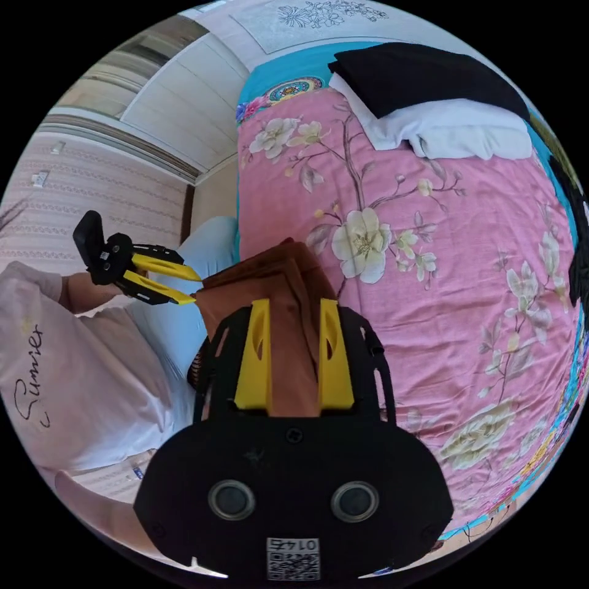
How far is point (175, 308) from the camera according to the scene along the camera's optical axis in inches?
12.30

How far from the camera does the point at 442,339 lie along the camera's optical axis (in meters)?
0.16

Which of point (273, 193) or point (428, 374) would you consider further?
point (273, 193)

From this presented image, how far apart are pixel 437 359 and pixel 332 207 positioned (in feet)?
0.79

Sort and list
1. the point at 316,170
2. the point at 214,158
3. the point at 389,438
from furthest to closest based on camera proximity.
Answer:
1. the point at 214,158
2. the point at 316,170
3. the point at 389,438

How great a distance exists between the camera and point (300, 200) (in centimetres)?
22.4

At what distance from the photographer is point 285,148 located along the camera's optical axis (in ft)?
0.74

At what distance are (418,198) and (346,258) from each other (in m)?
0.12

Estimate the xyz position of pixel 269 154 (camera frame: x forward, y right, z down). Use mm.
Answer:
(240, -49, -262)

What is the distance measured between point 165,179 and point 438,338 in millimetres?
1647

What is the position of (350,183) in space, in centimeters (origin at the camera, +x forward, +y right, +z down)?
(19.1, 7.2, -15.7)

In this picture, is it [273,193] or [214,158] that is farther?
[214,158]

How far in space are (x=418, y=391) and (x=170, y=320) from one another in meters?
0.46

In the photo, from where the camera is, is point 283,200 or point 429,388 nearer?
point 429,388

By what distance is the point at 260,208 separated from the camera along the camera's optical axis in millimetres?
257

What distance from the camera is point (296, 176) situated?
22.3 centimetres

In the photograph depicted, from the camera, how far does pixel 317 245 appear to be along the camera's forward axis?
0.22 m

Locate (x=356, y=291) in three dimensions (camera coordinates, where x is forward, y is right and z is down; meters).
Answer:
(0.199, 0.072, -0.011)

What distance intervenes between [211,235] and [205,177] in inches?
48.92

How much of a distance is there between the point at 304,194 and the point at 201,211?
1.27 metres

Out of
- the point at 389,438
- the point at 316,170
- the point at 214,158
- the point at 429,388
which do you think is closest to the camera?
the point at 389,438

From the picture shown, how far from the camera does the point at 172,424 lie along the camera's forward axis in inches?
9.88

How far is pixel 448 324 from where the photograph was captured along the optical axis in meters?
0.16
